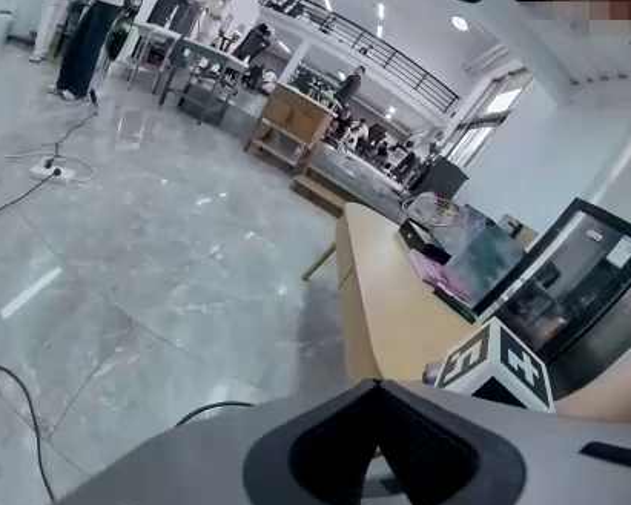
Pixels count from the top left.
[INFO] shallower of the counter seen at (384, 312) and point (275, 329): The counter seen at (384, 312)
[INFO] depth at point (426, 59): 5.40 m
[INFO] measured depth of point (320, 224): 1.83 m
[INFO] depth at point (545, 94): 1.90 m
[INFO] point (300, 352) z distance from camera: 0.81 m
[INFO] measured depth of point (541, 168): 1.61 m
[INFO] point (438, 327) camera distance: 0.47 m
